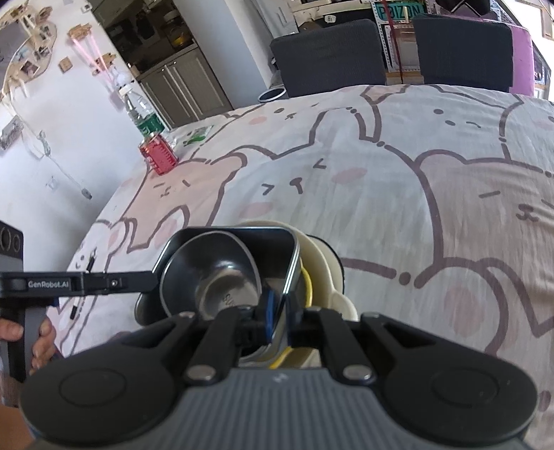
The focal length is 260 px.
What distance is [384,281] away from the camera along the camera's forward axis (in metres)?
0.25

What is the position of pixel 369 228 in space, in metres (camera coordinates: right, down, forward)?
(0.109, 0.003, 0.296)

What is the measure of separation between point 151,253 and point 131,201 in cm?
24.3

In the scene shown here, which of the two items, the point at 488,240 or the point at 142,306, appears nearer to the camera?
the point at 142,306

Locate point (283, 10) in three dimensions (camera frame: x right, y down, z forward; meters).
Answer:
(0.056, -2.019, 1.874)

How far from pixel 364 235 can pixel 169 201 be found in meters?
0.38

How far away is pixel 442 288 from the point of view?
0.22 meters

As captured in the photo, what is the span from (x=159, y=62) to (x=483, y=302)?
116.30 inches

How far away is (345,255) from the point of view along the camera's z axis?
287 mm

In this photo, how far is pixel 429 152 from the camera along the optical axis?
0.33 meters

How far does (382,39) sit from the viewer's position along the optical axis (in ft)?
4.77

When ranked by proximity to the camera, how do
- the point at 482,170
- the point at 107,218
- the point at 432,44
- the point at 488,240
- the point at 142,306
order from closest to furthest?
the point at 142,306 → the point at 488,240 → the point at 482,170 → the point at 107,218 → the point at 432,44

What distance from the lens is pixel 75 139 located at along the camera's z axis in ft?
2.80

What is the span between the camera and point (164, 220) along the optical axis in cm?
46.3

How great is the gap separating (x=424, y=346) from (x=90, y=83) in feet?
4.60

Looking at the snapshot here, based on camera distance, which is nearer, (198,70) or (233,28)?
(233,28)

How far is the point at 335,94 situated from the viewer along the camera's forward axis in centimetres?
53.2

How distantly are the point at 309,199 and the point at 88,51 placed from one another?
1289 millimetres

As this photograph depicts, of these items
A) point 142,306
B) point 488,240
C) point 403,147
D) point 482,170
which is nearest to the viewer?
point 142,306

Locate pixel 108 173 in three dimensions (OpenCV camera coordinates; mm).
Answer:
(-778, -248, 1030)

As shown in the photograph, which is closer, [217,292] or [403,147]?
[217,292]

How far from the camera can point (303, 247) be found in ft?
0.76

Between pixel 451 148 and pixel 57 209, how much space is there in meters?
1.27
